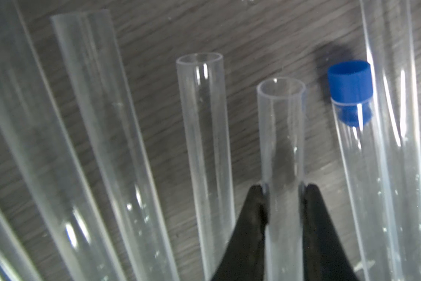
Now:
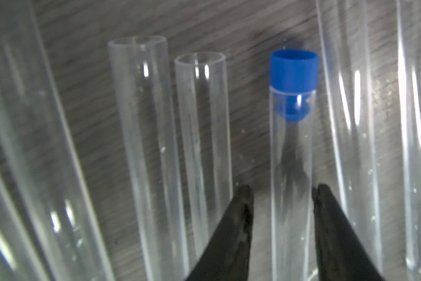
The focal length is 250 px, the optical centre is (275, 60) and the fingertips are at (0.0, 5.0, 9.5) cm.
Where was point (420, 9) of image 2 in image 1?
out of view
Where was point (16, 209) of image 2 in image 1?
[97, 204]
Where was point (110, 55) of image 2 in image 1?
[177, 71]
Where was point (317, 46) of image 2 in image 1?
[359, 56]
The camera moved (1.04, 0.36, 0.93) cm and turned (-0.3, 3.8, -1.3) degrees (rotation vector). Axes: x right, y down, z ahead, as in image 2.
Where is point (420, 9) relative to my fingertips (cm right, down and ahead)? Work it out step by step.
In image 1: out of view, so can't triangulate
Depth ≈ 8.8 cm
Right of the camera = (x - centre x) × depth / focal length = (420 - 275) × 8.8 / 250 = 5.1 cm
Down from the camera = (y - centre y) × depth / focal length = (9 - 60) × 8.8 / 250 = -1.8 cm
Offset = (right, down, depth) - fingertips = (5.1, -1.8, 8.8) - (0.0, 5.0, 9.5) = (5.1, -6.8, -0.7) cm
Between the fingers? no
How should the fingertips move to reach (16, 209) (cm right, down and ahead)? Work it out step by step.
In image 1: (97, 204)
Lens distortion: small
With the camera's turn undone = (97, 204) rotated by (0.3, -3.8, 1.3) degrees = (68, 205)
Disparity in x = 68 - 16 = 52 px
Pixels from centre = 68 - 275 = -207 px
Depth = (focal length × move right - pixels from centre × move ahead) / disparity = (250 × 1.04 - (-207) × 0.93) / 52 = (260 - (-192.51)) / 52 = 452.51 / 52 = 8.7 cm
Right of the camera ≈ -9.0 cm
Down from the camera ≈ 4.9 cm
Offset = (right, down, depth) - fingertips = (-9.0, 4.9, 8.7) - (0.0, 5.0, 9.5) = (-9.0, -0.1, -0.8) cm
Between the fingers? no
